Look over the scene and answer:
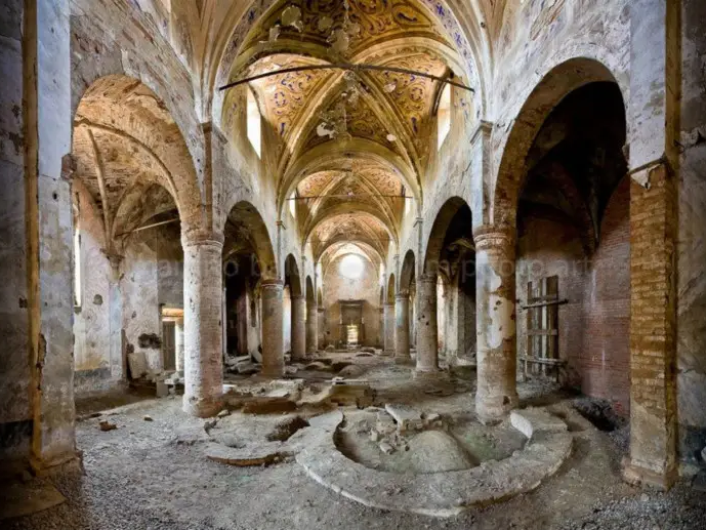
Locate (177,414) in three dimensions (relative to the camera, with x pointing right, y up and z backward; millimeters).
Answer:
(-3674, -3141, -8316)

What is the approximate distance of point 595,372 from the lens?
29.8 ft

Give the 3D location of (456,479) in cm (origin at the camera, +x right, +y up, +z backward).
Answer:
(127, -262, -477)

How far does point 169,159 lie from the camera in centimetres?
777

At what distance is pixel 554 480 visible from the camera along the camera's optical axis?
4.74m

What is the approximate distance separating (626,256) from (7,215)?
1003cm

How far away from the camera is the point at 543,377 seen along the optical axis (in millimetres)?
11058

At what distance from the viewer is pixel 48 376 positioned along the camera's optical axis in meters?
3.89

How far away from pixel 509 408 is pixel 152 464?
6267mm

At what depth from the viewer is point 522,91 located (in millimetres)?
6530

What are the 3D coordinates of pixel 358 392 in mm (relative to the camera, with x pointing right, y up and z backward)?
(142, -3354, -10351)

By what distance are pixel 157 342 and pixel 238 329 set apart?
22.4 feet

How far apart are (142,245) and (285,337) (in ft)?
50.7

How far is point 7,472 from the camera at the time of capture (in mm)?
3611

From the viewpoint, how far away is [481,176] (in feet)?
25.9

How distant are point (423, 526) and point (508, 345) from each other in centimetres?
447

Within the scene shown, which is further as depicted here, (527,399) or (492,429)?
(527,399)

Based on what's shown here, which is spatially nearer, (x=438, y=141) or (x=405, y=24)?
(x=405, y=24)

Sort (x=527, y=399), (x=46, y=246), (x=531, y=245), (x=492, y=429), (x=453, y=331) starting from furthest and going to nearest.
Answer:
(x=453, y=331), (x=531, y=245), (x=527, y=399), (x=492, y=429), (x=46, y=246)

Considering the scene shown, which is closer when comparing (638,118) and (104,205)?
(638,118)

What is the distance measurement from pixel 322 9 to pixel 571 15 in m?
6.30

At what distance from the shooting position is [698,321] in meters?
3.66

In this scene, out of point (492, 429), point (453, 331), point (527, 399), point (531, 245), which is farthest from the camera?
point (453, 331)
